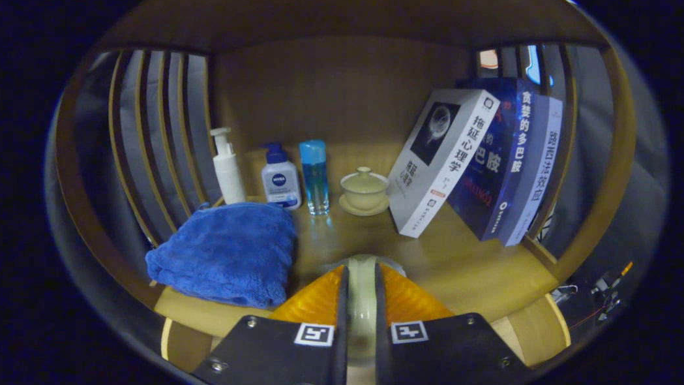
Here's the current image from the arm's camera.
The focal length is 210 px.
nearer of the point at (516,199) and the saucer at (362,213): the point at (516,199)
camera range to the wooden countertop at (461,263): 234 mm
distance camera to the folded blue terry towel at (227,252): 200 mm
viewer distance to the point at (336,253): 280 mm
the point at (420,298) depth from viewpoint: 91 mm
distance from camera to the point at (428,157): 283 mm
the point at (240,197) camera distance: 367 mm
